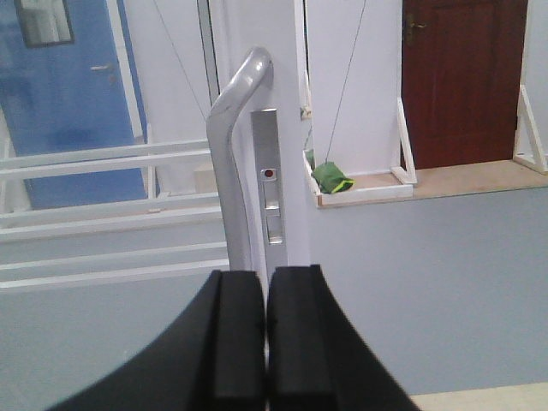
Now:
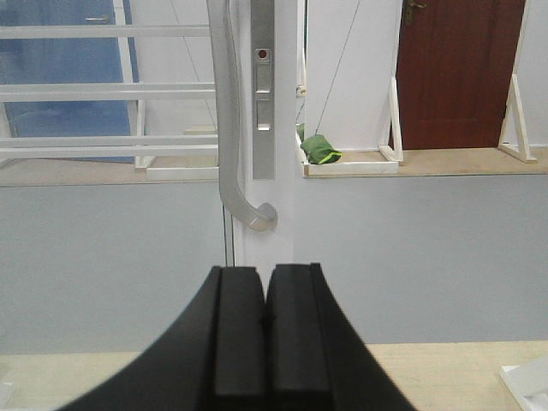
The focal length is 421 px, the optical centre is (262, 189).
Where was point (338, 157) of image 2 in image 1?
[351, 184]
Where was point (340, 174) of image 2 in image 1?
[354, 201]
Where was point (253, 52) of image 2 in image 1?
[259, 172]
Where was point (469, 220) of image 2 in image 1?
[492, 243]
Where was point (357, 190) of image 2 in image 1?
[373, 217]
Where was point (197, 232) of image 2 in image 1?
hidden
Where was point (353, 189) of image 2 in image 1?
[369, 217]
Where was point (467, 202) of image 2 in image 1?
[488, 223]
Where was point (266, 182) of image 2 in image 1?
hidden
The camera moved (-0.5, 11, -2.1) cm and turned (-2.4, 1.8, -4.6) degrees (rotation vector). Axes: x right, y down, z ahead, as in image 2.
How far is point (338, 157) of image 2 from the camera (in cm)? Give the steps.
In image 1: (351, 184)
Lens distortion: small
With the camera's turn undone = (351, 184) rotated by (2.4, -1.8, 4.6) degrees = (338, 173)
Shift in y = 173 - 157 = 16 px
Pixels from centre = 173 - 189 = -16 px
Depth = (focal length * move down - pixels from centre * move ahead) / shift = (421 * 11 - (-16) * (-2.1)) / 16 = (4631 - 33.6) / 16 = 4597.4 / 16 = 287.3 cm
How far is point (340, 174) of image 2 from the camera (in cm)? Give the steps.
In image 1: (354, 201)
Lens distortion: small
With the camera's turn undone = (354, 201) rotated by (2.4, -1.8, 4.6) degrees = (340, 190)
Shift in y = 190 - 174 = 16 px
Pixels from centre = 190 - 189 = 1 px
Depth = (focal length * move down - pixels from centre * move ahead) / shift = (421 * 11 - 1 * (-2.1)) / 16 = (4631 - (-2.1)) / 16 = 4633.1 / 16 = 289.6 cm
